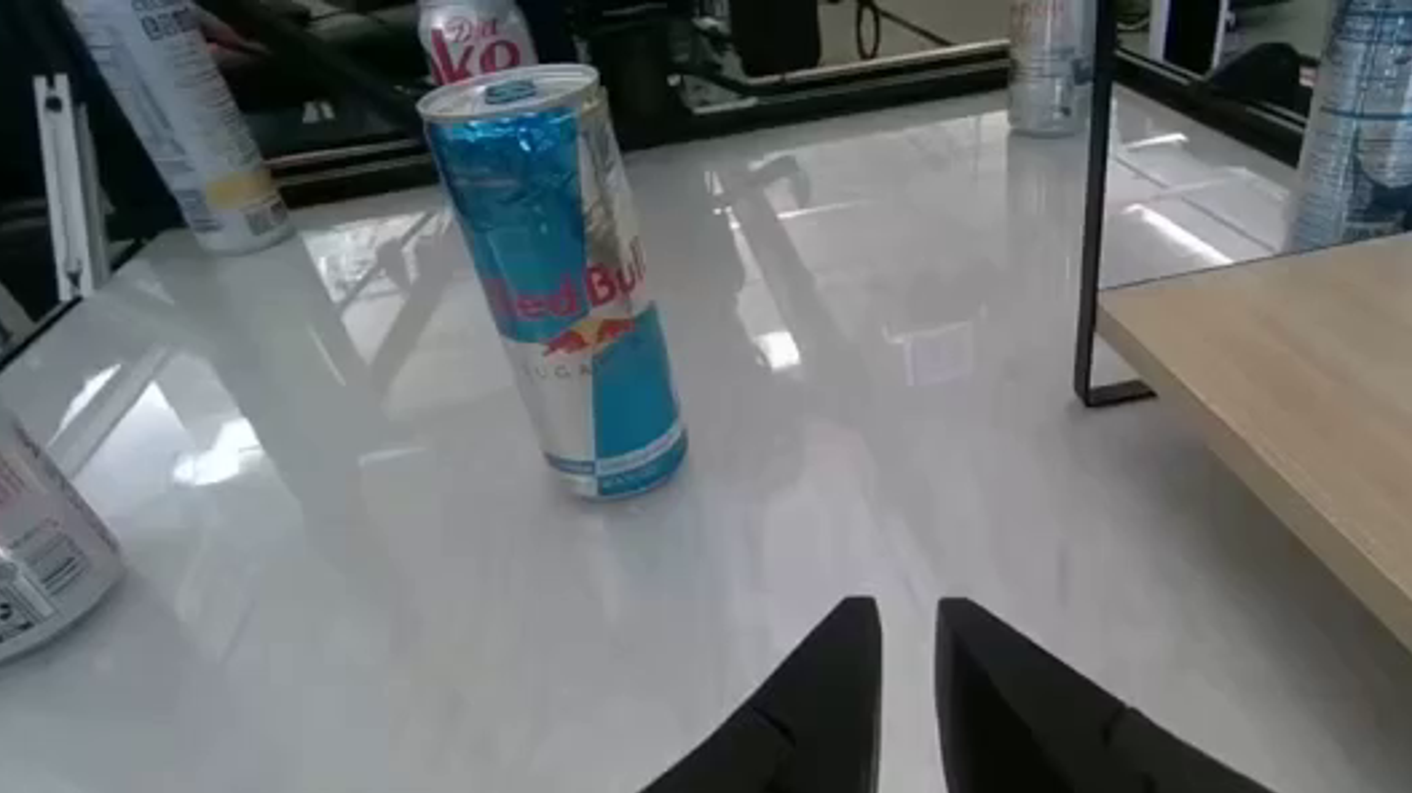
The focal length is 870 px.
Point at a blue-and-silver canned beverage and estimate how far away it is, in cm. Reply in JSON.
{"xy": [523, 137], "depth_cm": 23.5}
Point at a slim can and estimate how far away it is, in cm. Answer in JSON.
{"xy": [1402, 49], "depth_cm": 32.0}
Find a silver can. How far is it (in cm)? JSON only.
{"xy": [462, 54], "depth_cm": 54.4}
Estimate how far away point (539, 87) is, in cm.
24.9
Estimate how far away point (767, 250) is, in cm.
48.6
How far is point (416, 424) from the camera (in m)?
0.374
